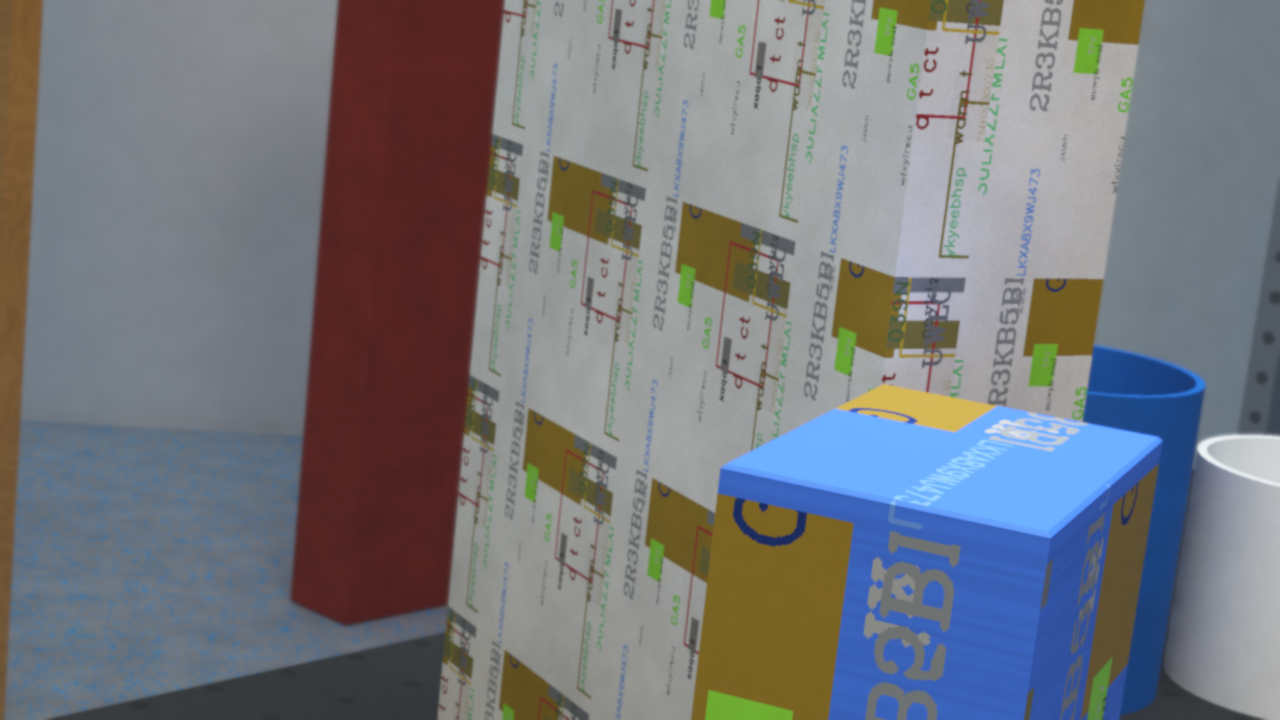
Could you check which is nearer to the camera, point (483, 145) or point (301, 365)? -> point (483, 145)
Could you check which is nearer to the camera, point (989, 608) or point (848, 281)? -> point (989, 608)
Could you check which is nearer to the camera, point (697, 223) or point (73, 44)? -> point (697, 223)
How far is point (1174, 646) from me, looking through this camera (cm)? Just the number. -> 85.8
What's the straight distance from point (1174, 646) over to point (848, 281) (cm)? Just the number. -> 37.8
